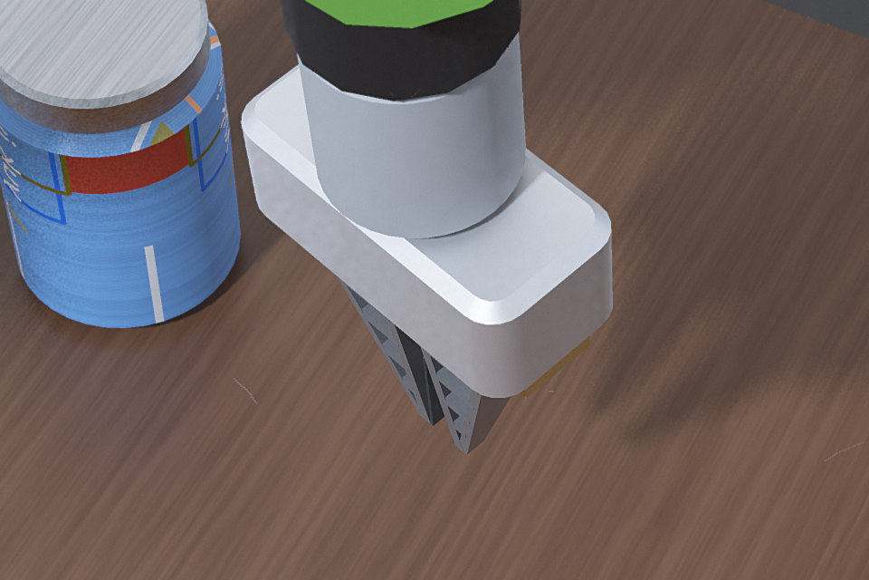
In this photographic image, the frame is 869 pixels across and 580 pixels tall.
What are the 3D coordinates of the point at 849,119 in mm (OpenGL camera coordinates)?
(141, 58, -902)

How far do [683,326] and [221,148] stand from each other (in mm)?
159

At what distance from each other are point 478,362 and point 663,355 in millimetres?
228

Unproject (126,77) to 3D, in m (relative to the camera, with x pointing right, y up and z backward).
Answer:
(-0.089, 0.061, -0.769)

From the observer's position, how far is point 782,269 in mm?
863

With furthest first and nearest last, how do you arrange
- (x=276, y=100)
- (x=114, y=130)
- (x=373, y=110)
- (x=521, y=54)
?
(x=521, y=54) → (x=114, y=130) → (x=276, y=100) → (x=373, y=110)

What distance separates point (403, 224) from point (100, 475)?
23.6cm

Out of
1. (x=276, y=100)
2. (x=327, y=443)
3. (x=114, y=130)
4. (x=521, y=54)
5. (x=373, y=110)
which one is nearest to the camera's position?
(x=373, y=110)

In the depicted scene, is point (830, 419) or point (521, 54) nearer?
point (830, 419)

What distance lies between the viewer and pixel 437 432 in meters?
0.825

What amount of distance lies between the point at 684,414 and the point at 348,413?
105mm

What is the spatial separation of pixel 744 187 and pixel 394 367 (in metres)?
0.212

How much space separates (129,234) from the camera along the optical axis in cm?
80.7

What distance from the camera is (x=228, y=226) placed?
842 millimetres

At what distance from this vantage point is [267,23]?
931 millimetres

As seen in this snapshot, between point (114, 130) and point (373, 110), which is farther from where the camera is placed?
point (114, 130)

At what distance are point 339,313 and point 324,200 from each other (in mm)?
222

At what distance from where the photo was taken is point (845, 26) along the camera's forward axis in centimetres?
182.9

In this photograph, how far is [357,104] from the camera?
0.581 meters

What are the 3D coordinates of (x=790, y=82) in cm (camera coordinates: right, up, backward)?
(12.2, 7.1, -91.2)

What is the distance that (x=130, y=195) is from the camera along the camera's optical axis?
79.3 centimetres

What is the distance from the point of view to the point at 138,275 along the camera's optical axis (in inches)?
32.40
